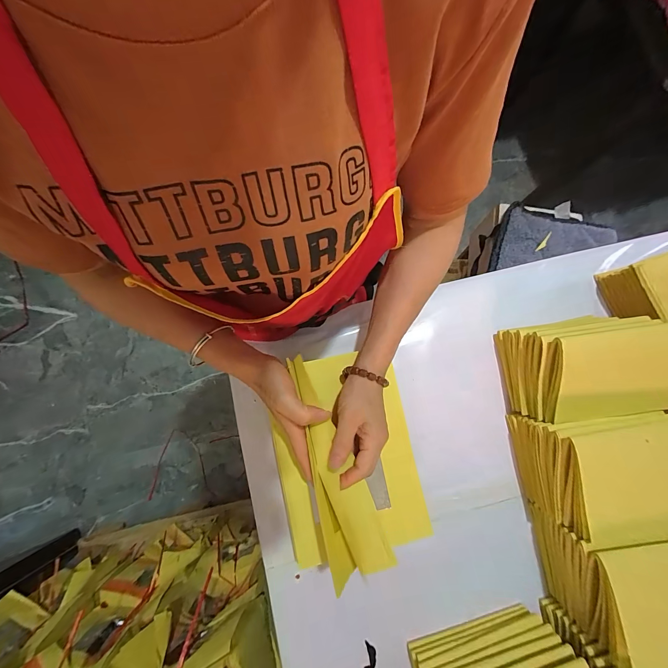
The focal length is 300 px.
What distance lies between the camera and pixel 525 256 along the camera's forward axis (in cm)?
68.5

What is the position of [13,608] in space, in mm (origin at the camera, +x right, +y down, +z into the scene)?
(-782, 669, 743)

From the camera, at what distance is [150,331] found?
0.31 metres

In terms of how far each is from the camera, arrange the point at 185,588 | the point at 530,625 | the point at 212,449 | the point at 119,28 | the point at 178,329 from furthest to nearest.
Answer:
the point at 212,449 > the point at 185,588 > the point at 530,625 > the point at 178,329 > the point at 119,28

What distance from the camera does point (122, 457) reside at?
1.26 metres

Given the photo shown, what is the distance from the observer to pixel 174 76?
127 millimetres

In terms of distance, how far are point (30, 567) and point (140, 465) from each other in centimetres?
41.5

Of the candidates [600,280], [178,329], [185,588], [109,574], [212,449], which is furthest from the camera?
[212,449]

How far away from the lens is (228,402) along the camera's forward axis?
1303mm

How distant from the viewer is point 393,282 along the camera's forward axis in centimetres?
33.7

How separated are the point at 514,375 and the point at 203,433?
47.18 inches

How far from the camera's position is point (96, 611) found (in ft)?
2.45

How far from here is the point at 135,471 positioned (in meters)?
1.25

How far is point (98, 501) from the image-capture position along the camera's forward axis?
1234 millimetres

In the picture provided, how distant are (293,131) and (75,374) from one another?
5.339ft

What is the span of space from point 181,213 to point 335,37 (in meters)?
0.11

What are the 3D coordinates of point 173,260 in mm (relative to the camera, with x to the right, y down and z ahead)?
(-99, -45, 186)

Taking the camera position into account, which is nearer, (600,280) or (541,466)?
(541,466)

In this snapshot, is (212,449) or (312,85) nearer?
(312,85)

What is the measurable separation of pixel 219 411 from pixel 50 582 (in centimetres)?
64.9

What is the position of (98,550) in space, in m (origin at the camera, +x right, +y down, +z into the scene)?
(-0.843, 0.773, 1.088)

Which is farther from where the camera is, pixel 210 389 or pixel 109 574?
pixel 210 389

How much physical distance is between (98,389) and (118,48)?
155.8 cm
